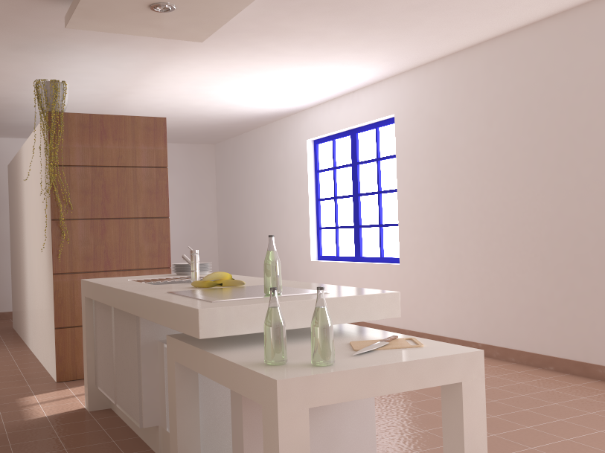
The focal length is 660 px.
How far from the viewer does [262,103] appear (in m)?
7.31

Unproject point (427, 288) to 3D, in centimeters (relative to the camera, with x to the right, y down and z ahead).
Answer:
(112, 56, 596)

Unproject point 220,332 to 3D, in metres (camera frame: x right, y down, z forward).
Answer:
(-0.27, 0.35, 2.20)

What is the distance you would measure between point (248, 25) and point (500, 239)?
250 centimetres

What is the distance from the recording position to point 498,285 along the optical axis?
5201 mm

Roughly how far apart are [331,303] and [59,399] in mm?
2659

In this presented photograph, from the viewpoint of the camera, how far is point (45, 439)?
11.2 feet

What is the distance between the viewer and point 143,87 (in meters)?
6.32

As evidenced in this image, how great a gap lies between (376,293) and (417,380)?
57 centimetres

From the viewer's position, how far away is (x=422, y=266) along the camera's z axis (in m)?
6.01

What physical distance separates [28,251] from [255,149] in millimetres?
3727

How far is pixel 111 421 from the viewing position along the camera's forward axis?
12.2 feet

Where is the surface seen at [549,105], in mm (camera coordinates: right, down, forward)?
(1745, -857, 4738)

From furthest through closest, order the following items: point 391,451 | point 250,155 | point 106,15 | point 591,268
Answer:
point 250,155 → point 591,268 → point 106,15 → point 391,451

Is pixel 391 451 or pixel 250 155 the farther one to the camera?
pixel 250 155

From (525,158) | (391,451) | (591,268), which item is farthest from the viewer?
(525,158)

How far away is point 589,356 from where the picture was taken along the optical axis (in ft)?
14.8

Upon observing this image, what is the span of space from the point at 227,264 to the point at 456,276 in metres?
5.12

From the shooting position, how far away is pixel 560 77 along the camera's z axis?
4.65 metres

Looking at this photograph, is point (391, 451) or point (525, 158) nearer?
point (391, 451)

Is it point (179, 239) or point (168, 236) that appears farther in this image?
point (179, 239)

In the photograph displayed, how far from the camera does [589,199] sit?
4.47m

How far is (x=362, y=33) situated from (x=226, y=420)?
340 centimetres
